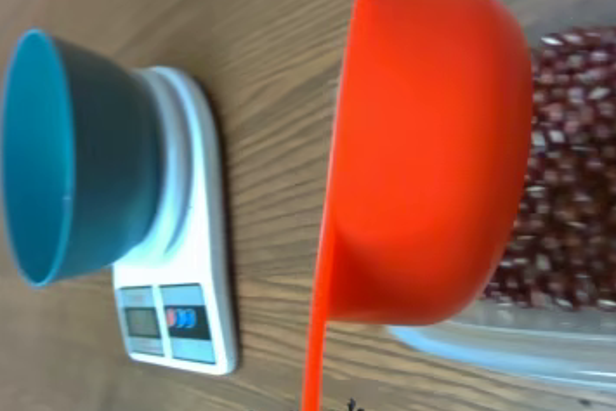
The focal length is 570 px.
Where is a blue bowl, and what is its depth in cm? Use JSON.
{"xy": [77, 127], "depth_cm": 30.6}
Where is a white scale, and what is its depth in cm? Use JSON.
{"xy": [174, 299], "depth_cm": 39.9}
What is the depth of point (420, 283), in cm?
10.3
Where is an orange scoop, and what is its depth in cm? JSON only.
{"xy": [432, 123], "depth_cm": 9.7}
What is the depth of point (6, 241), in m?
0.832
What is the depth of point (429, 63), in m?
0.099
